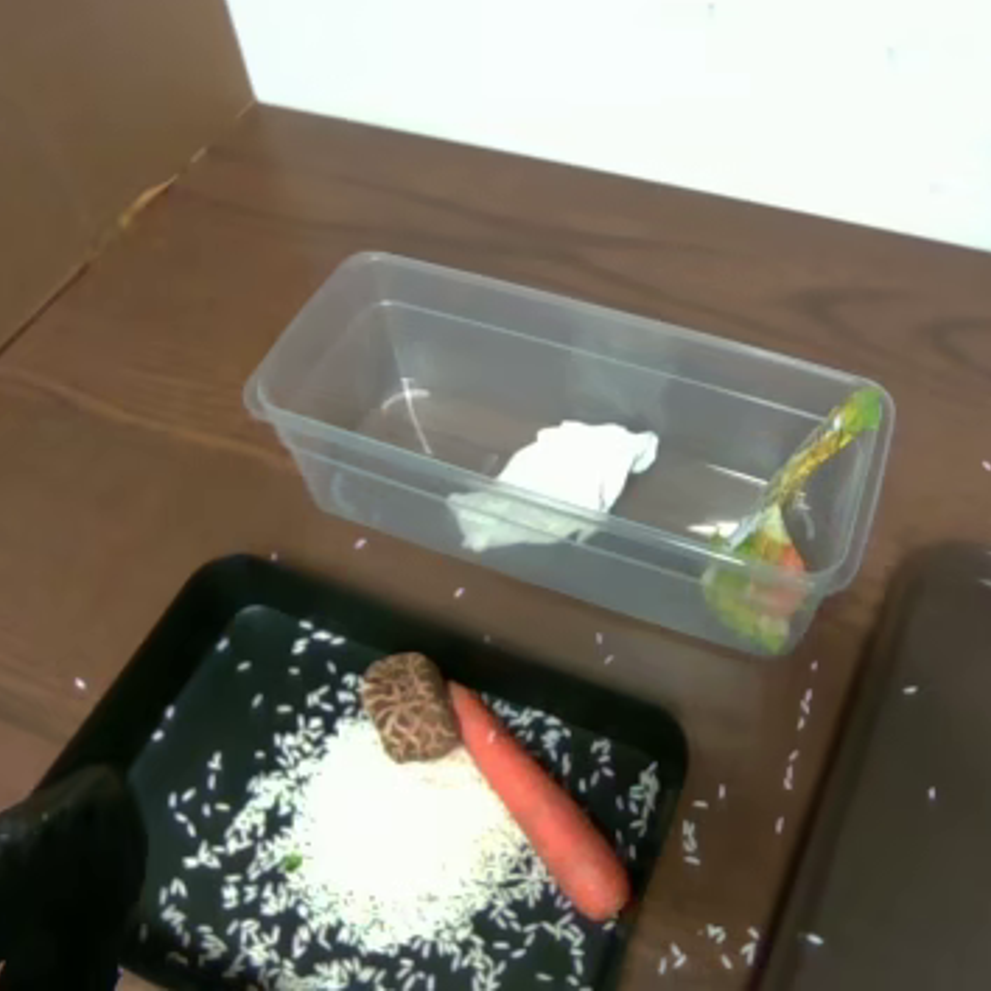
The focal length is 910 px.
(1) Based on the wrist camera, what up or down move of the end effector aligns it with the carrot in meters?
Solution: Approximately 0.247 m down.
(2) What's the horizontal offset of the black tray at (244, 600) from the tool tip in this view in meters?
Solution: Just about 0.181 m left.
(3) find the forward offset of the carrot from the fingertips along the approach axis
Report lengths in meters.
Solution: That'd be 0.212 m.
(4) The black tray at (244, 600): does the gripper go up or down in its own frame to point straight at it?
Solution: It's down.
